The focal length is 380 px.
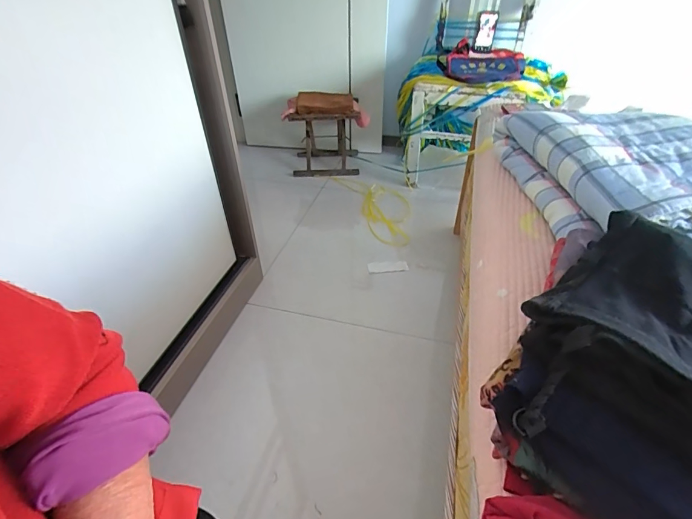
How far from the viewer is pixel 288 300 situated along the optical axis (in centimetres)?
123.6

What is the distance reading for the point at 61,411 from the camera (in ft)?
0.761

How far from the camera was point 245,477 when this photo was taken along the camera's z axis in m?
0.852

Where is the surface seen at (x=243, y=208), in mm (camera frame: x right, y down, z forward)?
(-317, -158, 1188)

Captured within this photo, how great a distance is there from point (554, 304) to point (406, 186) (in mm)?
1523

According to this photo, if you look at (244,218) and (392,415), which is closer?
(392,415)

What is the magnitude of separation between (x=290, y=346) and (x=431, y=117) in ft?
3.882

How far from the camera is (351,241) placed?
5.128ft

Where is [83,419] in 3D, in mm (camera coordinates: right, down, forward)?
(-159, 97, 232)

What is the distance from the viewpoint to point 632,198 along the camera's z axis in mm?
509

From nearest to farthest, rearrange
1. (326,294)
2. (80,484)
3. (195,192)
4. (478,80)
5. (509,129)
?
1. (80,484)
2. (509,129)
3. (195,192)
4. (326,294)
5. (478,80)

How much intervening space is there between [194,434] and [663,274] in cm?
95.4

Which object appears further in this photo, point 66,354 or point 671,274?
point 671,274

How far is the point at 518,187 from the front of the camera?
764mm

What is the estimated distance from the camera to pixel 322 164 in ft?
6.665

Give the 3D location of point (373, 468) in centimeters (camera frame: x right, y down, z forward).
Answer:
(5.9, 45.0, 82.6)

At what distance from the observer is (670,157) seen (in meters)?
0.593

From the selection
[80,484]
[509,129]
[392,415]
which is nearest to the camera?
[80,484]

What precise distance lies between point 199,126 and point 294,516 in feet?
3.149

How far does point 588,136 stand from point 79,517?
0.792 m

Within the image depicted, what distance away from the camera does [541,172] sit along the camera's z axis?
2.338 ft

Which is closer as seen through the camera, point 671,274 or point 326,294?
point 671,274

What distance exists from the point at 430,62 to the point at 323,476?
5.268 feet
